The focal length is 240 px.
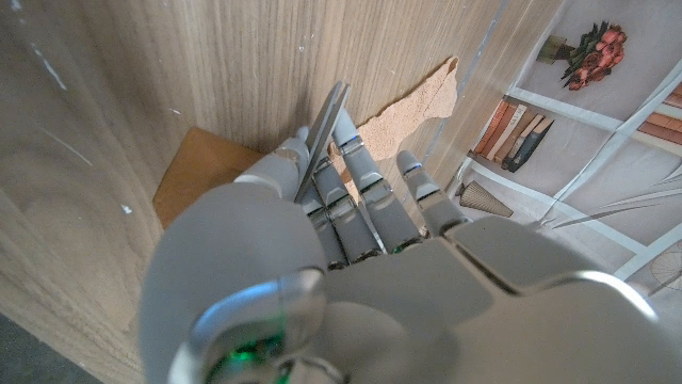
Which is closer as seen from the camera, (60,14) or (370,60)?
(60,14)

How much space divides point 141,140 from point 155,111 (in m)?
0.016

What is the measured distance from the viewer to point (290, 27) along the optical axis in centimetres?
13.8

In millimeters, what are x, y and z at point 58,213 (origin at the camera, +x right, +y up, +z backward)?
(-136, -7, -116)

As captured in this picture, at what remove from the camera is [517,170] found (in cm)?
54.1

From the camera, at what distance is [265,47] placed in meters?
0.135

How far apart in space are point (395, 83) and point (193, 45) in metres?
0.181

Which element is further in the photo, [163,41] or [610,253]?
[610,253]

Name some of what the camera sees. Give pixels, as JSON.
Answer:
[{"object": "scissors", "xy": [323, 130]}]

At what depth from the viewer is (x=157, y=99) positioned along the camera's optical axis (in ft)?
0.381

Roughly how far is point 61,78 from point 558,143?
68.1 cm

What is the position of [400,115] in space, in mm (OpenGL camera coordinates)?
(72, 84, -267)

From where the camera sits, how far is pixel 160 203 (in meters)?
0.139

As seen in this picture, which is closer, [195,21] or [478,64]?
[195,21]

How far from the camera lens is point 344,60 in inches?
7.00

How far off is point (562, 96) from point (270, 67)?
581 mm

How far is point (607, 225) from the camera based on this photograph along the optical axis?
46.8cm

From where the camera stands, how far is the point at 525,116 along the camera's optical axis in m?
0.509
